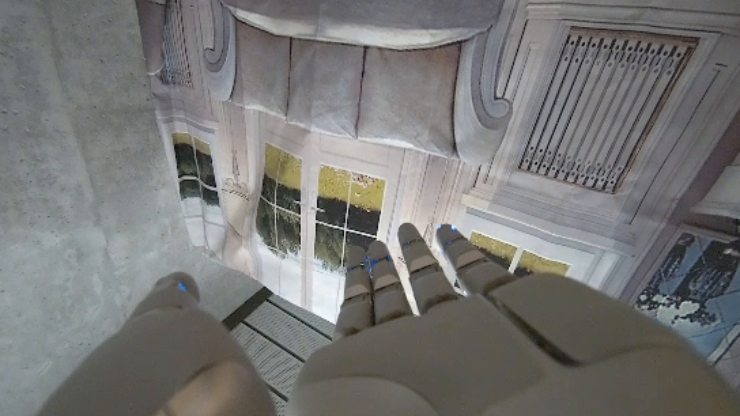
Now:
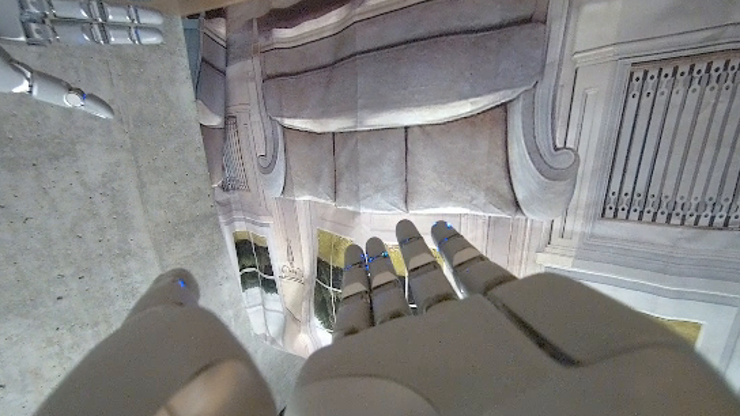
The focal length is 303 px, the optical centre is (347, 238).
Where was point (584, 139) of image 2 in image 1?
[519, 92]
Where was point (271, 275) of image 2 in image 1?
[213, 186]
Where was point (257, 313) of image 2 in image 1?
[197, 224]
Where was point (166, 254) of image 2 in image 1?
[91, 145]
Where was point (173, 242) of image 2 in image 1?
[99, 132]
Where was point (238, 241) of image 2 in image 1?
[178, 144]
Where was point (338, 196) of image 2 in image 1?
[289, 110]
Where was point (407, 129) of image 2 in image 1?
[366, 49]
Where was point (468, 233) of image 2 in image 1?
[409, 169]
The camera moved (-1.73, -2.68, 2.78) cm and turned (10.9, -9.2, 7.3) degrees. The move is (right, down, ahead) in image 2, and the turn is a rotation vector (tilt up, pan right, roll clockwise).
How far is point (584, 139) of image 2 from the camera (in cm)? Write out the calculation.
Same point in image 1: (519, 92)
Lens distortion: small, but non-square pixels can throw off triangulation
Estimated depth ≈ 43.5 cm
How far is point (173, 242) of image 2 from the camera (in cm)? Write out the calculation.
Same point in image 1: (99, 132)
Lens distortion: small, but non-square pixels can throw off triangulation
Estimated depth ≈ 89.7 cm
